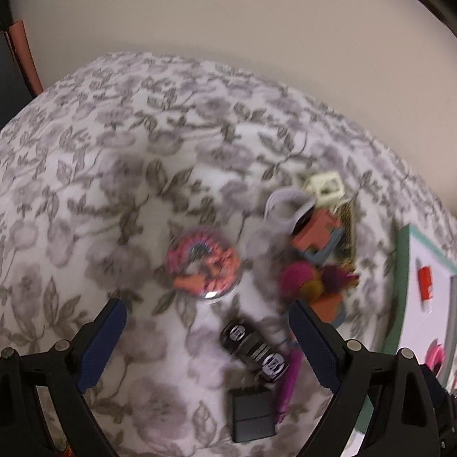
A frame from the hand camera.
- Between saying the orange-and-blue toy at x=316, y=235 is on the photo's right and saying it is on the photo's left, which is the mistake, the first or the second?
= the second
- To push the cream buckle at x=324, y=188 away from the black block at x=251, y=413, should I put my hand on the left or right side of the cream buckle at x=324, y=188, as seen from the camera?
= left
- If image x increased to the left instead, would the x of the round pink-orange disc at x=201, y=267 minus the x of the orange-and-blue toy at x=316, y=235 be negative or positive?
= positive
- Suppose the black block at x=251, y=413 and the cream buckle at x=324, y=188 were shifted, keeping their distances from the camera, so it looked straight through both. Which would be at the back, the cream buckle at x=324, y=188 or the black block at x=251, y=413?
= the cream buckle
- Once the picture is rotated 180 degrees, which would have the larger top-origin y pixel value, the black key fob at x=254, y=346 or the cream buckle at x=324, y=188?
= the cream buckle
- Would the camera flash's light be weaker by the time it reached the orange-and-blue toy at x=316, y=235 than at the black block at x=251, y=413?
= yes
